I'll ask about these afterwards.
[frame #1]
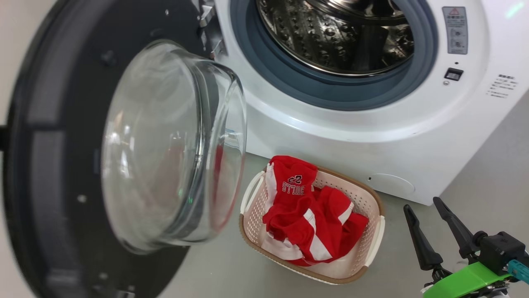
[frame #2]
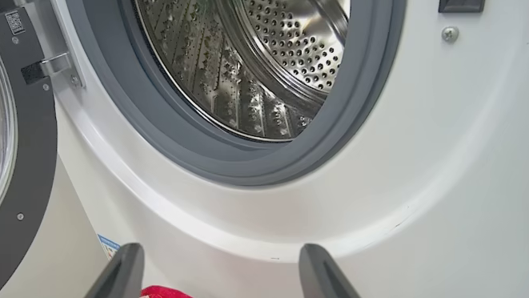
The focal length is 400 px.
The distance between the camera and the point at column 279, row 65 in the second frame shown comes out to 72.6 centimetres.
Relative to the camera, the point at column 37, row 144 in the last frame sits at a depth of 43.5 centimetres.
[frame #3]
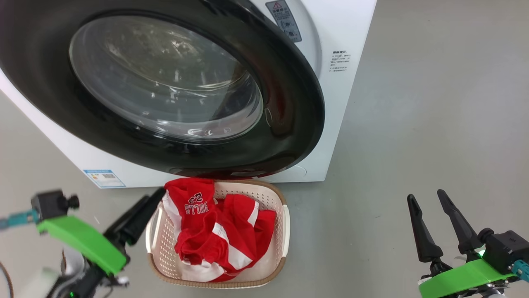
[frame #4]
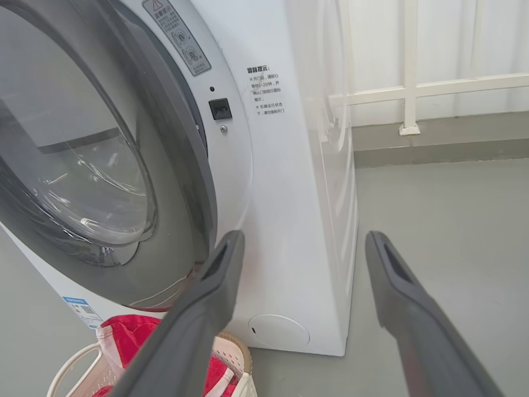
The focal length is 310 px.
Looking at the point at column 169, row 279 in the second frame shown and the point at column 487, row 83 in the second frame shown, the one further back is the point at column 169, row 279 in the second frame shown.
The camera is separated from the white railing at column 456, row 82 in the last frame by 105.1 centimetres.
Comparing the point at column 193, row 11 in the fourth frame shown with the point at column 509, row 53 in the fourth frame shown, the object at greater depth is the point at column 509, row 53 in the fourth frame shown.
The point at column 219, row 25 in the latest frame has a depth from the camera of 29.2 centimetres.
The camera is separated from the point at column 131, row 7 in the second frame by 47.6 centimetres.
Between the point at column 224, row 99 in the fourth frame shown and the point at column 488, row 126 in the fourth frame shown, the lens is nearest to the point at column 224, row 99 in the fourth frame shown.
